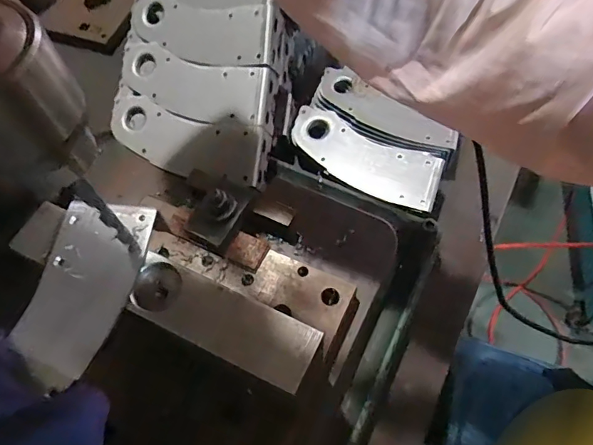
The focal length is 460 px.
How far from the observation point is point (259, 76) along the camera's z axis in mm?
466

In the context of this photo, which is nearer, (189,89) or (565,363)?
(189,89)

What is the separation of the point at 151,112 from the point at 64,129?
310mm

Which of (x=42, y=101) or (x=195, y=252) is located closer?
(x=42, y=101)

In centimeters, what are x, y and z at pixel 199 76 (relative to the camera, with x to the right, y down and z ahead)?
(-10.2, -15.3, 48.5)

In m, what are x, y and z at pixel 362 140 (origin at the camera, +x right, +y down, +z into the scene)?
(0.072, -0.089, 0.502)

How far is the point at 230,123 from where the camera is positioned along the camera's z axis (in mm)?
463

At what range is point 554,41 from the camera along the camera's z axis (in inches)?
7.62

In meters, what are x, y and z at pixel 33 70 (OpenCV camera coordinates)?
(-0.096, -0.055, 0.169)

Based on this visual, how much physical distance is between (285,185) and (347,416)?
0.723 feet

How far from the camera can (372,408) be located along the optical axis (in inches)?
15.38

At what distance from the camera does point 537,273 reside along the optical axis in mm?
1191

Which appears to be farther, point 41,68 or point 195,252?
point 195,252

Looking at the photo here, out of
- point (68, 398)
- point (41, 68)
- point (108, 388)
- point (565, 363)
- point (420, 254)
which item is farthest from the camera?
point (565, 363)

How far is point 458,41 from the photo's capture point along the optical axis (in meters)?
0.222

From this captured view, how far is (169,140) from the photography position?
18.87 inches

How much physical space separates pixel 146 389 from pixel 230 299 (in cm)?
14.8

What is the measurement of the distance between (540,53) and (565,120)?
0.109ft

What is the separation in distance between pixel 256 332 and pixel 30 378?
0.128 meters

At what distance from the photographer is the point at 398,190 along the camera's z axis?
483mm

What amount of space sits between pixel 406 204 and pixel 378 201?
0.029 metres

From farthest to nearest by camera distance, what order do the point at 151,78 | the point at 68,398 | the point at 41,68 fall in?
the point at 151,78 > the point at 68,398 > the point at 41,68

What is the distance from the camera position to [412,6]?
219 mm
